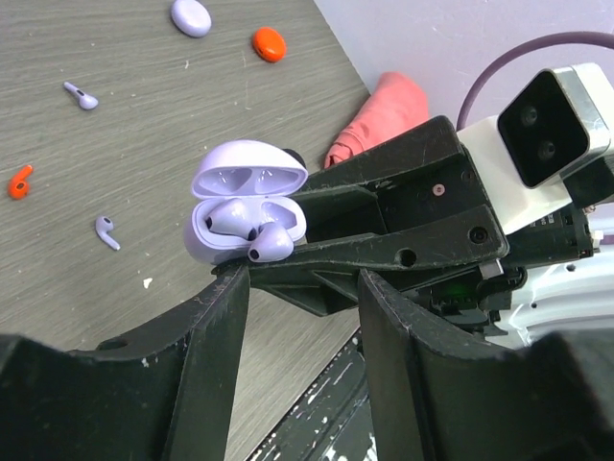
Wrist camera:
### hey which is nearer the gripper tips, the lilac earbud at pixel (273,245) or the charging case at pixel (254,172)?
The lilac earbud.

